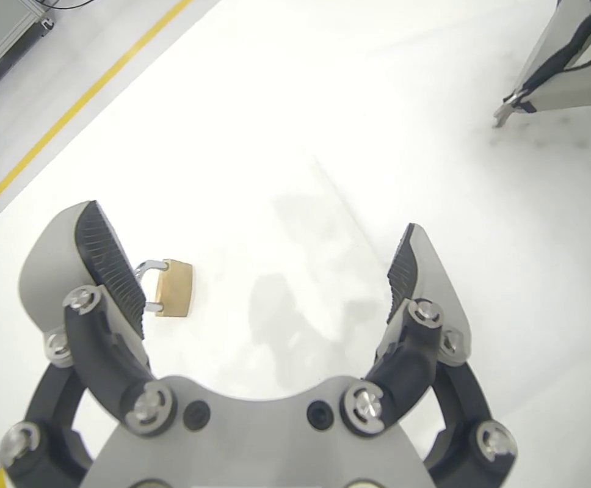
How far does the spot at pixel <156, 105> sit from the point near <502, 116>? Answer in cm. Format: JSON
=> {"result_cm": 34.8}
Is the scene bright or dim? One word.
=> Bright
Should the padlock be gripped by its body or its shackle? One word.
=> Body
The spot at pixel <366, 90> is how far from the camera? Answer in cm. Format: JSON
=> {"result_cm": 25.5}
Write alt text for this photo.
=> An open two-fingered robot gripper hovers over a white surface with a brass padlock near its left finger.
